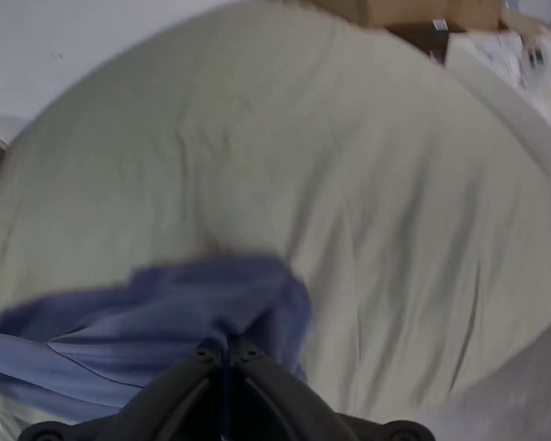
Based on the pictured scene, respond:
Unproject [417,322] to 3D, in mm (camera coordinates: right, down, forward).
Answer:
(128, 84, 190)

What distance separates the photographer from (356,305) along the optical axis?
0.679ft

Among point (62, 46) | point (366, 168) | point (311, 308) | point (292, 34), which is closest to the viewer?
point (311, 308)

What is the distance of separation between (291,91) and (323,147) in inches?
5.07

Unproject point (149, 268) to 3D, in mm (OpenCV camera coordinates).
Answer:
(-140, 54, 254)

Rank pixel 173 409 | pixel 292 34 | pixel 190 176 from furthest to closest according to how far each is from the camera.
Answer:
pixel 292 34 → pixel 190 176 → pixel 173 409

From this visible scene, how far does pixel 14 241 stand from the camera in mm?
341

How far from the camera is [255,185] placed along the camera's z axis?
11.14 inches

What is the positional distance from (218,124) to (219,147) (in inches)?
1.93

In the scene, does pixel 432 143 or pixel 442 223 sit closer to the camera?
pixel 442 223

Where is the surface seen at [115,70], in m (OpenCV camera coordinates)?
(-0.491, -0.510, 0.619)

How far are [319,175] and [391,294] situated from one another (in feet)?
0.470

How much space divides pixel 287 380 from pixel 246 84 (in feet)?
1.397

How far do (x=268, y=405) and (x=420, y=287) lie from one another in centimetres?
19.5

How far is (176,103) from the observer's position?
40.4cm

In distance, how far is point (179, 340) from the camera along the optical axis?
6.20 inches

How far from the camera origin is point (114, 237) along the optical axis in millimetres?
285

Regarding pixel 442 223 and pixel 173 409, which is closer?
pixel 173 409

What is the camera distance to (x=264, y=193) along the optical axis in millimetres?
276

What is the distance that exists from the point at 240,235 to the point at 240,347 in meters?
0.172

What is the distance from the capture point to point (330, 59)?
38.7 cm

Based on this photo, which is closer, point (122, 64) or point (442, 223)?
point (442, 223)

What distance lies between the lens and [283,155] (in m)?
0.298
